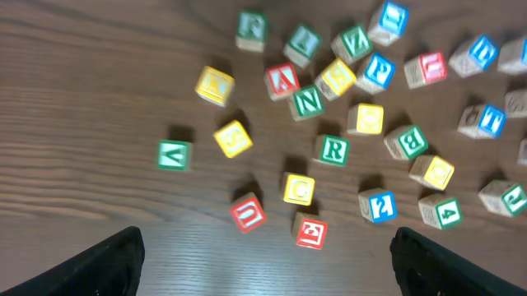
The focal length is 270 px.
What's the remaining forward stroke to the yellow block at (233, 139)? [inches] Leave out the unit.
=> 7.4
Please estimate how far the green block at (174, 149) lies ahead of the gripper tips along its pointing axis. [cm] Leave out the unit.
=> 17.8
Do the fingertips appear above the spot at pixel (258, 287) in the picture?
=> yes
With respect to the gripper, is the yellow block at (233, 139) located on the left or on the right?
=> left
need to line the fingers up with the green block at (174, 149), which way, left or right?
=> left
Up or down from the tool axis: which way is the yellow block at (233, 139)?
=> down
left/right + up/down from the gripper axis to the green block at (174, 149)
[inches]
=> left: 3.7, then down: 2.0
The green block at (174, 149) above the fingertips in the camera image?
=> yes
